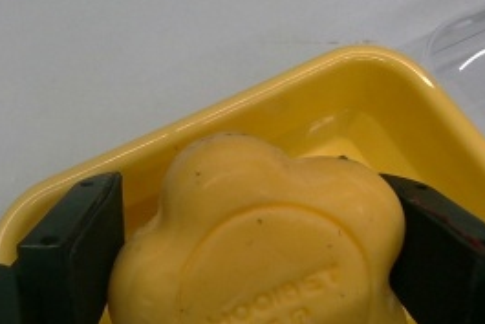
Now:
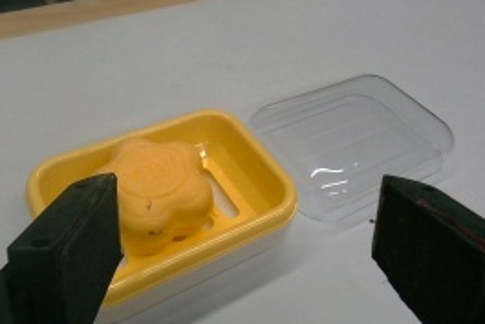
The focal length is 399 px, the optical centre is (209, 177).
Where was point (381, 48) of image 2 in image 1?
out of view
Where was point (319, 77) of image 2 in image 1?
out of view
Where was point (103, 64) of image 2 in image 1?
out of view
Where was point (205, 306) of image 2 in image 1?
out of view
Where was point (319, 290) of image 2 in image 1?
out of view
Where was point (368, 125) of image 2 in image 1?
out of view
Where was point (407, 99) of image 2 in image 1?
out of view
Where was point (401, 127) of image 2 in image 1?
out of view
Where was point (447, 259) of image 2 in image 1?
on the gripper
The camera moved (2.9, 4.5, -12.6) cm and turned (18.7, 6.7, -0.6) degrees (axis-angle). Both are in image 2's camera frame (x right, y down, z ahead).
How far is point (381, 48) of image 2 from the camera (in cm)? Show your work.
In image 1: out of view, so can't triangulate
Estimated depth ~ 38.6 cm
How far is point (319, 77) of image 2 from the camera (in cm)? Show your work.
In image 1: out of view, so can't triangulate
Estimated depth ~ 34.7 cm
